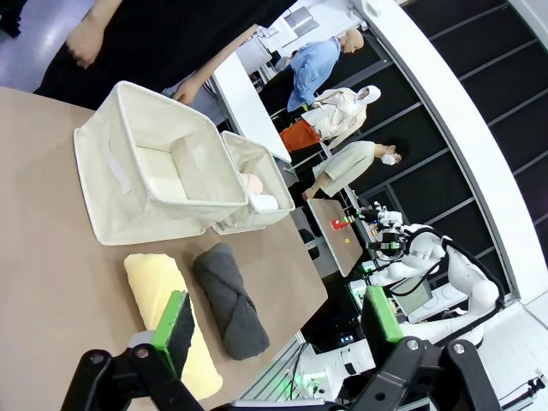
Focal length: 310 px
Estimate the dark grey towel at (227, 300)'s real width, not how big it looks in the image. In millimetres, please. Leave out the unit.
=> 71
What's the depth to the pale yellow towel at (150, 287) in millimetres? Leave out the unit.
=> 393
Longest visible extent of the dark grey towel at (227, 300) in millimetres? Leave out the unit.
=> 204
